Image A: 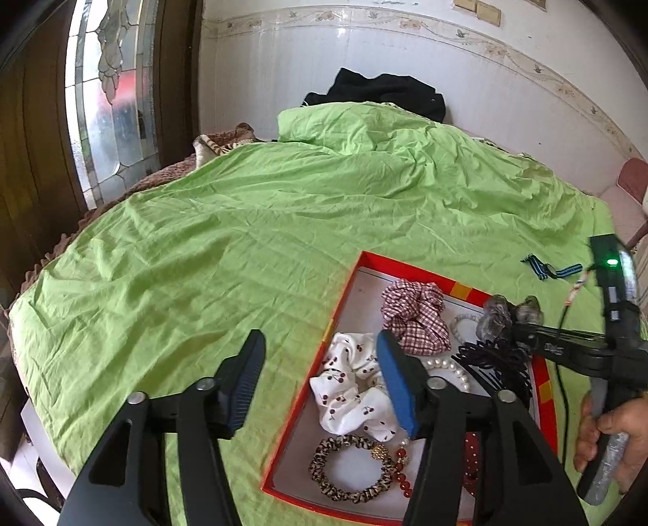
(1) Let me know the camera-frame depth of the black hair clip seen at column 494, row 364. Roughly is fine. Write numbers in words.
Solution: one hundred eighty-three millimetres
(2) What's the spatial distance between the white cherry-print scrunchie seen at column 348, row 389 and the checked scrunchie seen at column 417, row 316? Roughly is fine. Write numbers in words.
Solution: one hundred thirteen millimetres
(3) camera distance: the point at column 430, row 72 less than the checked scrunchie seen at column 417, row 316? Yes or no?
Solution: no
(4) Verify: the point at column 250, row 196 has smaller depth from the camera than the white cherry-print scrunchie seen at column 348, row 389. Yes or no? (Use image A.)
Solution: no
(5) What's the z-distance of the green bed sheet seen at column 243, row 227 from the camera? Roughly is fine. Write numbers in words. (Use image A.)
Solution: three hundred nineteen millimetres
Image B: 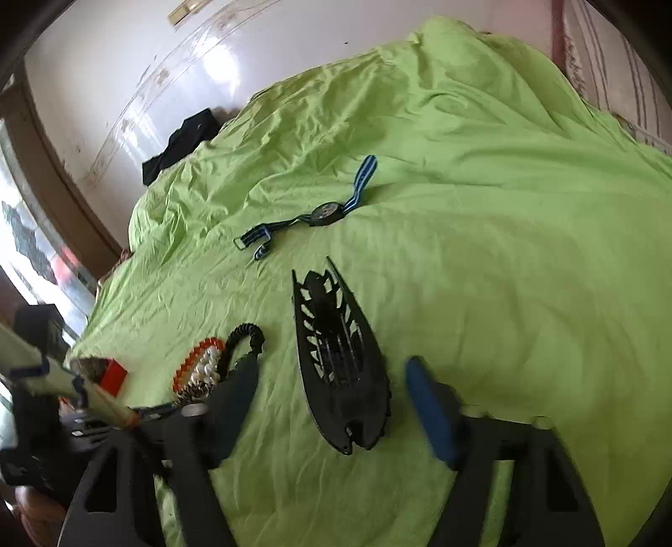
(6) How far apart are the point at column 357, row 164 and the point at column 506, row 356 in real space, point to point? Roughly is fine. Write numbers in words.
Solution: three hundred eleven millimetres
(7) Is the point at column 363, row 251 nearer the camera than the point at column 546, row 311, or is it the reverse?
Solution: the point at column 546, row 311
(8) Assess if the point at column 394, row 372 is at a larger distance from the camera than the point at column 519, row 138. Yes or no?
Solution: no
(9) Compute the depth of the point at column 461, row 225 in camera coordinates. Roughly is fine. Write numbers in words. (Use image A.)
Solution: four hundred forty-three millimetres
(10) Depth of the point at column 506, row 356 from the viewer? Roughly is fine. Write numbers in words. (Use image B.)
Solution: one hundred six millimetres
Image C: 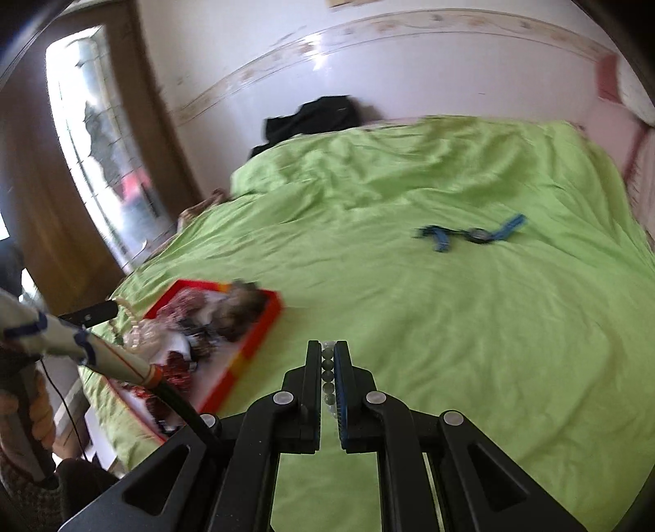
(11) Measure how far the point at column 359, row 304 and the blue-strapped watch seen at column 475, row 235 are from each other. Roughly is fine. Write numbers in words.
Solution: two hundred fifty-three millimetres
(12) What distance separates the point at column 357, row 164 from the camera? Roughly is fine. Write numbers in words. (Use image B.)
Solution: three hundred twenty-nine millimetres
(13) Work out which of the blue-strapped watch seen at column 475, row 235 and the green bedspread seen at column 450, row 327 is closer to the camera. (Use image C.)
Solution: the green bedspread
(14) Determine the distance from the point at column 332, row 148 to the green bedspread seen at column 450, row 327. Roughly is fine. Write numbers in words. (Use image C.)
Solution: five hundred sixteen millimetres
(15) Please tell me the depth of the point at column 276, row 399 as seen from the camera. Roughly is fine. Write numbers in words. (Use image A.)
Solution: one hundred seventy-six millimetres
